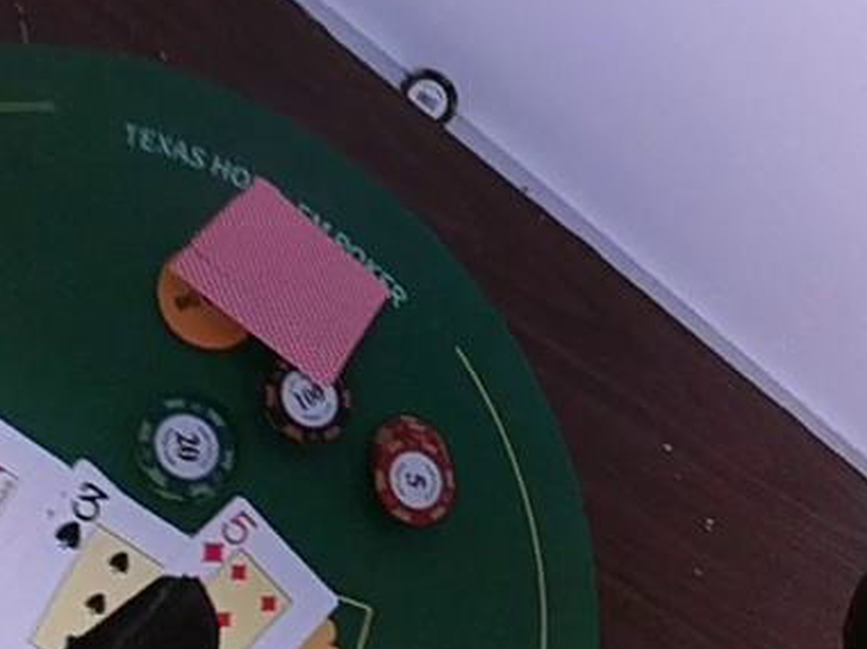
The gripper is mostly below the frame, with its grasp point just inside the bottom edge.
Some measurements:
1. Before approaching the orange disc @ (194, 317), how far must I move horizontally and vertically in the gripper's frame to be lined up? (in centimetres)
It's 14.4 cm left and 7.8 cm down.
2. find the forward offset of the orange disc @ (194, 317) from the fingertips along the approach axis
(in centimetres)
About 20.8 cm along the axis.
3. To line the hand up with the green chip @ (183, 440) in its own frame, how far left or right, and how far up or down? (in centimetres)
Move 13.7 cm left and 10.6 cm down.
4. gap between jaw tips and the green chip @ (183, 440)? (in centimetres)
Approximately 23.5 cm.
